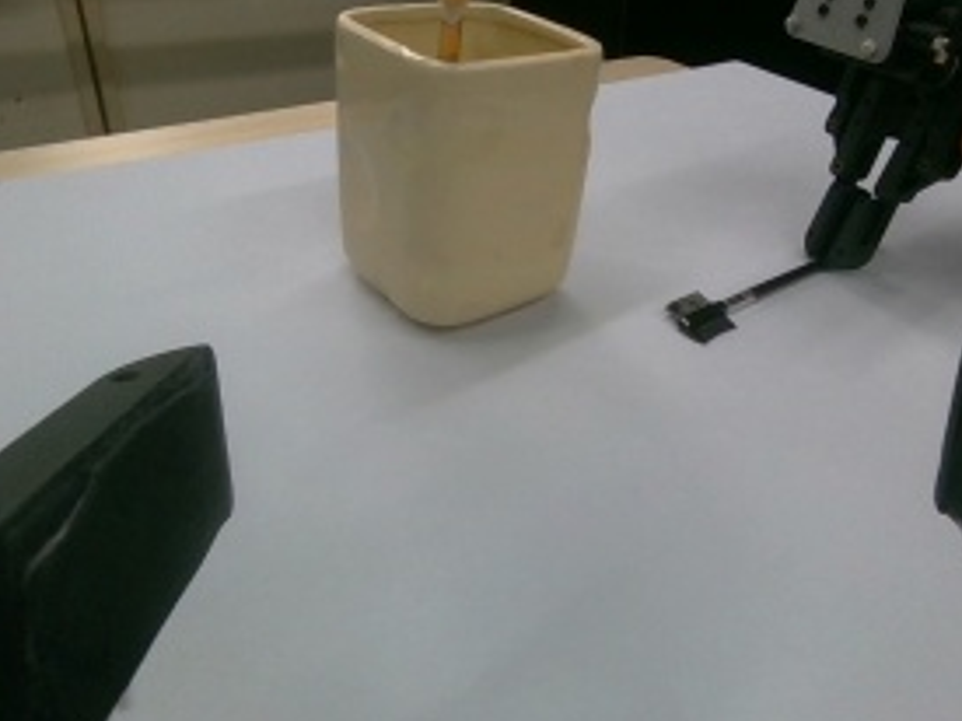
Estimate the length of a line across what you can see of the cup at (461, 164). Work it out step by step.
True size ~ 9.7 cm
Edges: (341, 164), (585, 164)
Size in the image = 585 - 341 = 244 px
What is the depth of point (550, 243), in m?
0.314
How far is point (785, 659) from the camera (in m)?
0.203
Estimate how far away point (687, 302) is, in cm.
34.0
